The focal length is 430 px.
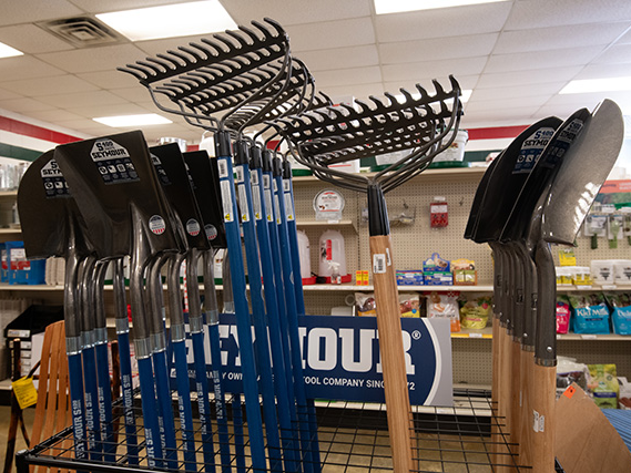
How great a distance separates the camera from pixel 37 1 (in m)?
3.35

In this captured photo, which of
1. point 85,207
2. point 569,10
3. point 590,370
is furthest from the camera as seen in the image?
point 569,10

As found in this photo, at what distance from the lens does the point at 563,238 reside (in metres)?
0.74

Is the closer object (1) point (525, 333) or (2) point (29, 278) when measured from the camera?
(1) point (525, 333)

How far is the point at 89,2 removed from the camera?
11.2 ft

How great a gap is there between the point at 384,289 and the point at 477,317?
2.65 metres

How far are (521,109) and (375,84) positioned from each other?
2898 mm

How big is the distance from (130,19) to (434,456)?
159 inches

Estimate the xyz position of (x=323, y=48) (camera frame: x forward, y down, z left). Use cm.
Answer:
(444, -194, -8)

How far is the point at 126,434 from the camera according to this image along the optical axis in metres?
0.94

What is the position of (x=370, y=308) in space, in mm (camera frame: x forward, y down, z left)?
(3008, 503, -388)

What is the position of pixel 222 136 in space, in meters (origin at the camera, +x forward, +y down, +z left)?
(0.83, -0.19, 0.18)

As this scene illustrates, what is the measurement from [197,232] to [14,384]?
1.51 meters

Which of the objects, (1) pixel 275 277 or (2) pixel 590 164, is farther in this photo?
(1) pixel 275 277

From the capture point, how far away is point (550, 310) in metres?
0.72

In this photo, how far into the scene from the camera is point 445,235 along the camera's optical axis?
3.36m

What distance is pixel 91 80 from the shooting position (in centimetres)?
514

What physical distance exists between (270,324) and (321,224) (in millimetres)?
2172

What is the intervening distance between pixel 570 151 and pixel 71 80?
576 centimetres

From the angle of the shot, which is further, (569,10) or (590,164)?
(569,10)

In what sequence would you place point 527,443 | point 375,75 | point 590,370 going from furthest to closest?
point 375,75, point 590,370, point 527,443

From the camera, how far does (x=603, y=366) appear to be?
3041mm

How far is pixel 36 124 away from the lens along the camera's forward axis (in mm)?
6901
